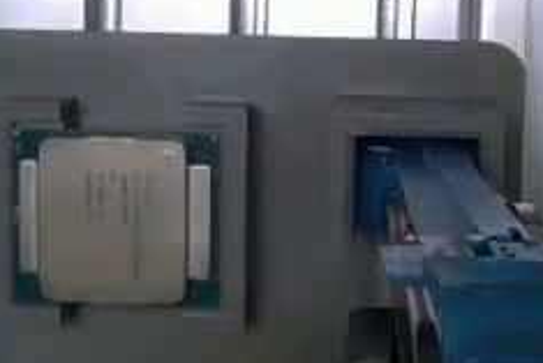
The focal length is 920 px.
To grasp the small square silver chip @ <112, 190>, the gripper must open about 3.7 cm.
